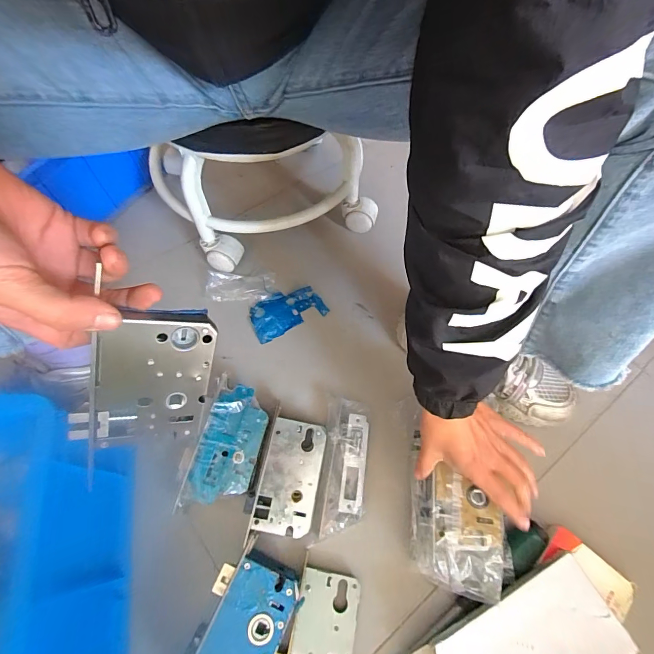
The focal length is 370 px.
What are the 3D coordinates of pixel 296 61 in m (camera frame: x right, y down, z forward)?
(-0.026, -0.224, 0.316)

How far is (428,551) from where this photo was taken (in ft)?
1.22

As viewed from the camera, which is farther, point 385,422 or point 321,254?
point 321,254

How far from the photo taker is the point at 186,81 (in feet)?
1.06

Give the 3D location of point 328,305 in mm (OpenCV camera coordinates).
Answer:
(3, -32, 570)

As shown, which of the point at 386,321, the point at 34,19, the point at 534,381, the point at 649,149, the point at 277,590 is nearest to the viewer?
the point at 649,149

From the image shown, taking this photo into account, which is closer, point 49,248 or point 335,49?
point 49,248

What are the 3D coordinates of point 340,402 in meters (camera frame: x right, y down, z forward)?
(0.018, 0.099, 0.487)

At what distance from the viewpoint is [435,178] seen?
21.8cm

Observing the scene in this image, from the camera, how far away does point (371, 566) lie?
1.360 ft

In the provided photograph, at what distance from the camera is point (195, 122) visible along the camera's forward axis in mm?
364

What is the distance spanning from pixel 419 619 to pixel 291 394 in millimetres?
289

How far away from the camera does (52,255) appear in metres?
0.21

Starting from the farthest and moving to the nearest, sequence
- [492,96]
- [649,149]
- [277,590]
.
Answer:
[277,590]
[649,149]
[492,96]

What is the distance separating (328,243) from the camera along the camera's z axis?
24.45 inches

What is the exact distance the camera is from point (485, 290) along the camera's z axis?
0.25 m

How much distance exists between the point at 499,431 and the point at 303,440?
0.721ft

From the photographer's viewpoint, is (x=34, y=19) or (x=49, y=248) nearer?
(x=49, y=248)

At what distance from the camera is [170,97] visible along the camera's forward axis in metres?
0.33

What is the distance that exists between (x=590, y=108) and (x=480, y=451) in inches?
11.48

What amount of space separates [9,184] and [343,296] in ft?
1.43

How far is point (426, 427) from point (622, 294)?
0.20 metres

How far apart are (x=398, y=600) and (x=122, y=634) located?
0.940 ft
